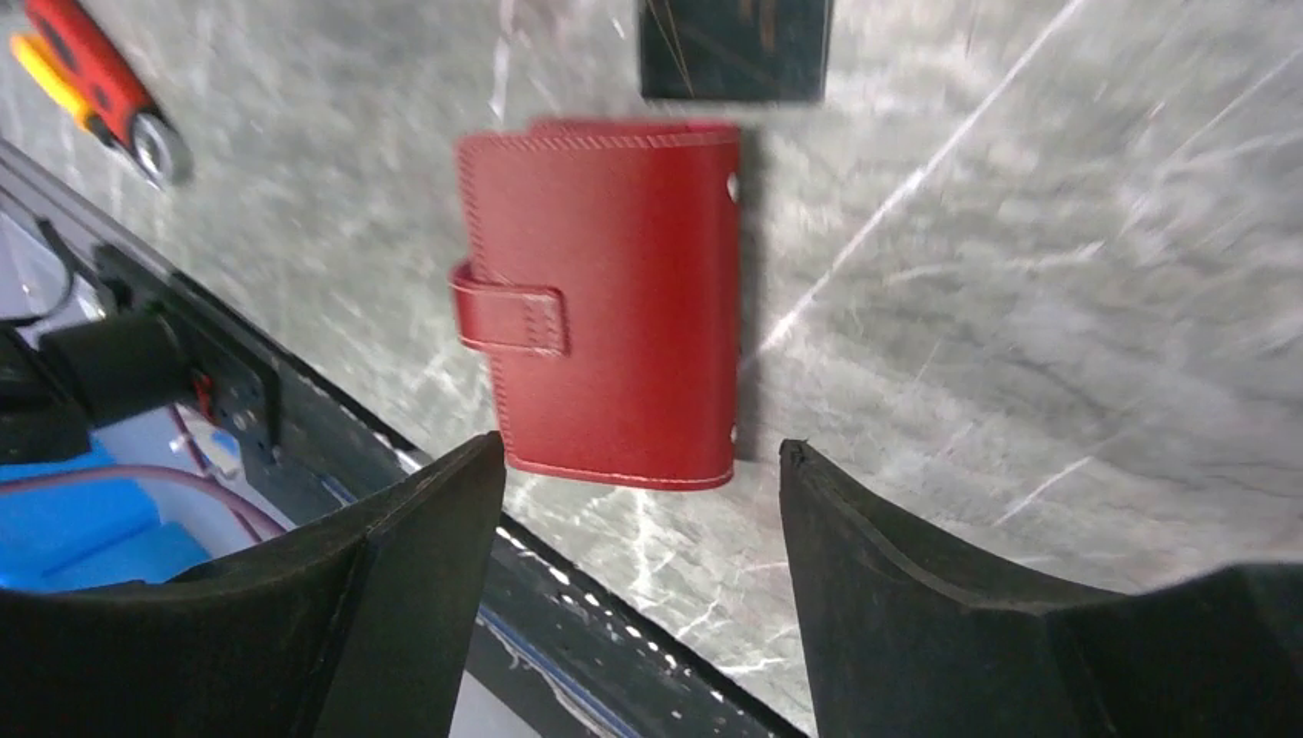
Question: I'd like to know the width of the red cover at pixel [595, 285]. (Unit: centimetres) Digits only.
Answer: 8.4

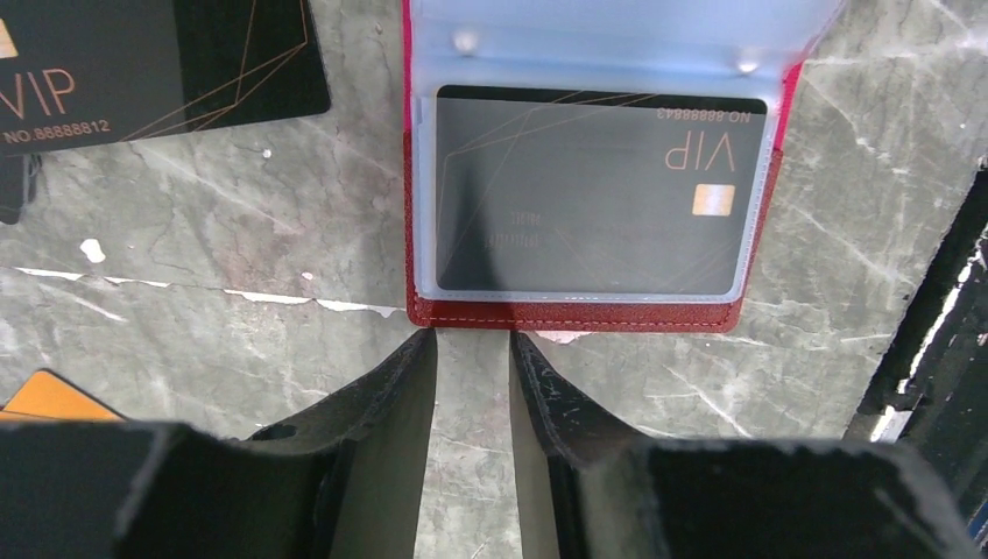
Question: I'd like to know the width of the black card at pixel [594, 183]. (Unit: centimetres) Digits only.
Answer: 5.4

